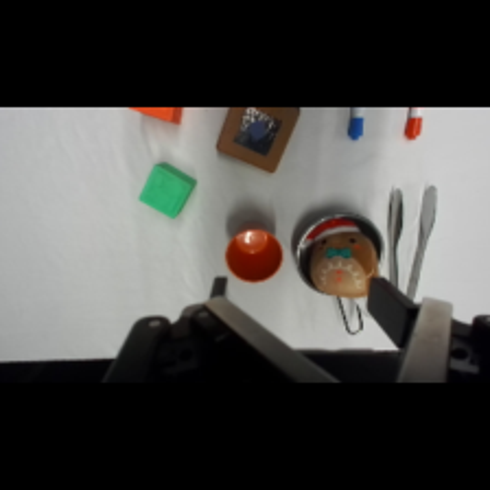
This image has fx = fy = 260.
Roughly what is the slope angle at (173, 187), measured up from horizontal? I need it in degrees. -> 2 deg.
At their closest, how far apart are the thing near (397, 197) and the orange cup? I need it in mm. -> 192 millimetres.
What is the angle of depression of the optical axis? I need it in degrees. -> 71 deg.
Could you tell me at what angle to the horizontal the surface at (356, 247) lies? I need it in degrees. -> 44 deg.
